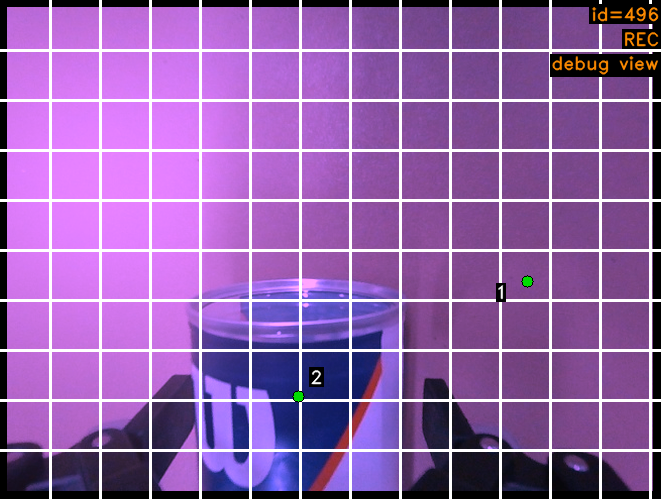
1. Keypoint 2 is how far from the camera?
0.11 m
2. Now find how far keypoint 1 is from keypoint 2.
0.11 m
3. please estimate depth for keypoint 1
0.17 m
